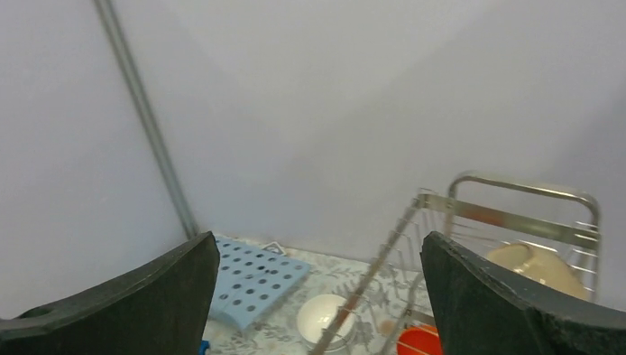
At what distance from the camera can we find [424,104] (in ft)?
2.41

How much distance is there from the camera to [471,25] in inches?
24.89

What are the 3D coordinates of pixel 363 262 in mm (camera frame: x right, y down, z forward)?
(135, 223, 1017)

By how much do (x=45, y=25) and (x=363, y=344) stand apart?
0.90m

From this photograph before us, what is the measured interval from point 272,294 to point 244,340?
11.9 centimetres

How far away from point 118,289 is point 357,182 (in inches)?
31.99

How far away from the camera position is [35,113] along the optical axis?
0.76m

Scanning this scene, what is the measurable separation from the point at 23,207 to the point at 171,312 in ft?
2.72

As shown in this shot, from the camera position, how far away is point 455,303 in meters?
0.11

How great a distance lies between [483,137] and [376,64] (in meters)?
0.24

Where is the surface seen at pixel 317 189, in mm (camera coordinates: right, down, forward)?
(10, 29, 942)

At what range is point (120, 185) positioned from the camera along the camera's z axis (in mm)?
951

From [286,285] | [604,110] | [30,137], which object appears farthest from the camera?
[286,285]

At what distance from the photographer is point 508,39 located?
62.4cm

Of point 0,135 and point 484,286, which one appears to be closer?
point 484,286

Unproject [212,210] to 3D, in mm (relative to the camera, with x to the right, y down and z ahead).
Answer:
(-289, 94, 1128)

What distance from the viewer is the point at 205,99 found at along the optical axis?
909 mm

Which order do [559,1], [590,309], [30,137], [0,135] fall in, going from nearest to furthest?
[590,309]
[559,1]
[0,135]
[30,137]

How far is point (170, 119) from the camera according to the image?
98.4 centimetres

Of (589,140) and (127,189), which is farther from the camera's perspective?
(127,189)

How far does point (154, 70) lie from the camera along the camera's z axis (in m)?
0.91

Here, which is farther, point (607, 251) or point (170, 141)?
point (170, 141)

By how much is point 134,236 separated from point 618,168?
1065 millimetres
